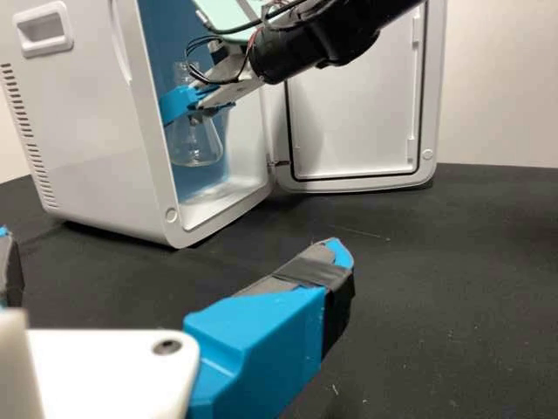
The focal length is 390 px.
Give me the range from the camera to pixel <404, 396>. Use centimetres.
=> 27.3 cm
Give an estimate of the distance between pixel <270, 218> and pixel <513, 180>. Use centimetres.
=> 40.6 cm
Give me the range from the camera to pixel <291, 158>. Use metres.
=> 0.650 m
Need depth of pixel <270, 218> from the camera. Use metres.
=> 0.588 m
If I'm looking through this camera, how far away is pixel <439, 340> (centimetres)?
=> 31.9 cm
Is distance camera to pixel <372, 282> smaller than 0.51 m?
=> yes
